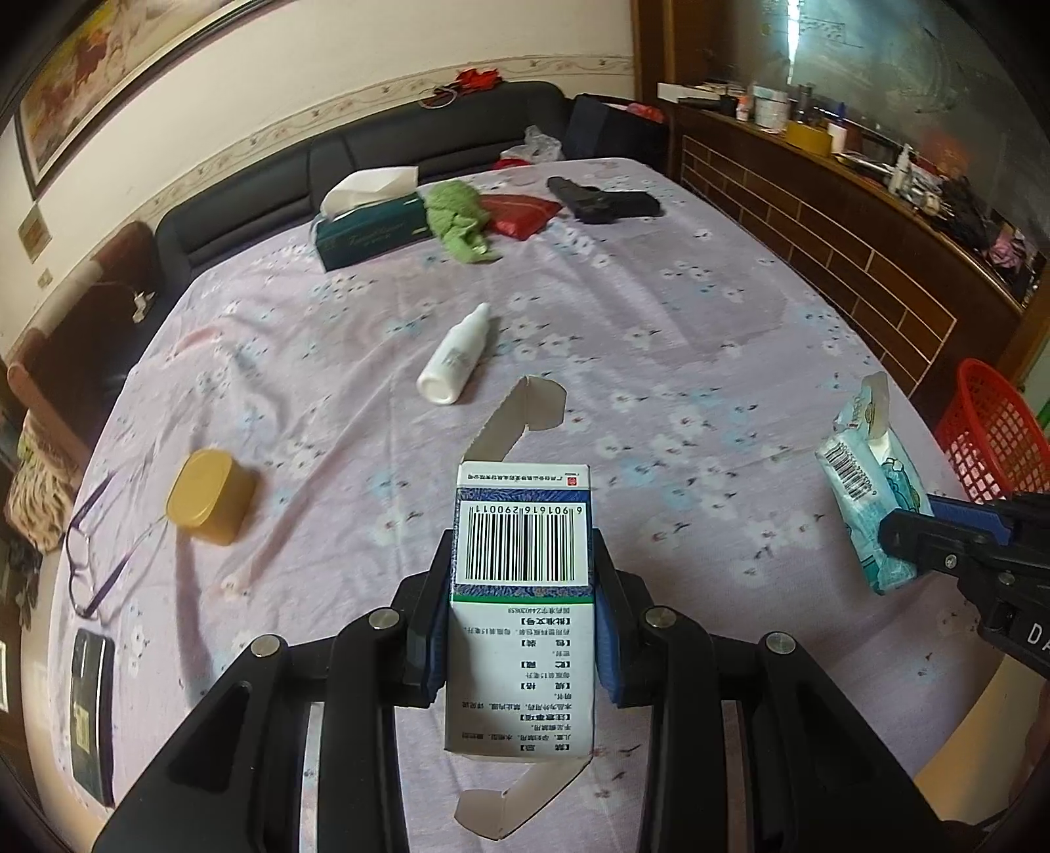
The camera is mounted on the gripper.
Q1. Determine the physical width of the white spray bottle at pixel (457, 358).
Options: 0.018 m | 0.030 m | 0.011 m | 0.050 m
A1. 0.030 m

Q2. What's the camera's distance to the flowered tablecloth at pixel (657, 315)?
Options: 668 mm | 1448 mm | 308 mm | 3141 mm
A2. 308 mm

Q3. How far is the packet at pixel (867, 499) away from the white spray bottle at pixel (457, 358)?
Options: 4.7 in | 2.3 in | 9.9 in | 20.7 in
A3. 9.9 in

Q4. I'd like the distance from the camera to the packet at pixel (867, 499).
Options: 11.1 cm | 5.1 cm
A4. 11.1 cm

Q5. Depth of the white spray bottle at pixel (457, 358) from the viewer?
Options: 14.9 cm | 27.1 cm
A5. 27.1 cm

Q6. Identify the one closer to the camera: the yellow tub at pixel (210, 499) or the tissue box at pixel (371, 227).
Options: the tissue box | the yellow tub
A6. the yellow tub

